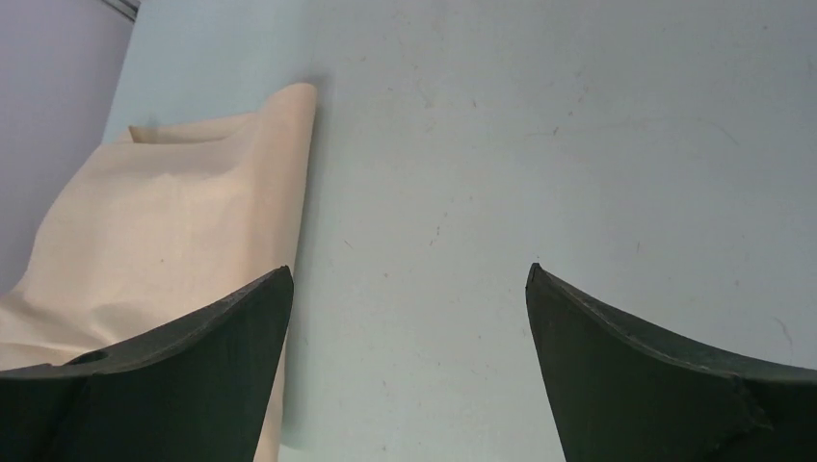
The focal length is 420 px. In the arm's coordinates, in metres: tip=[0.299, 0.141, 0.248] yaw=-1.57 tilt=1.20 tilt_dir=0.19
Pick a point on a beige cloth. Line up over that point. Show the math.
Beige cloth: at (171, 223)
Spot straight below the gripper: (525, 316)
Offset right in the picture: about -0.383 m
Offset up in the picture: about 0.110 m
Picture right, in the arm's axes = (cos(yaw), sin(yaw)) = (cos(-1.57), sin(-1.57)) = (0.001, -1.000)
Picture up, in the arm's axes = (-sin(yaw), cos(yaw)) = (1.000, 0.001)
Move = offset right * picture right + offset up * picture up = -0.383 * (0.001, -1.000) + 0.110 * (1.000, 0.001) = (0.110, 0.383) m
Target = tip + move = (0.299, 0.141) + (0.110, 0.383) = (0.409, 0.524) m
Distance to move = sqrt(0.110^2 + 0.383^2) = 0.398 m
Lined up to begin with (within 0.02 m)? 0.398 >= 0.02, so no
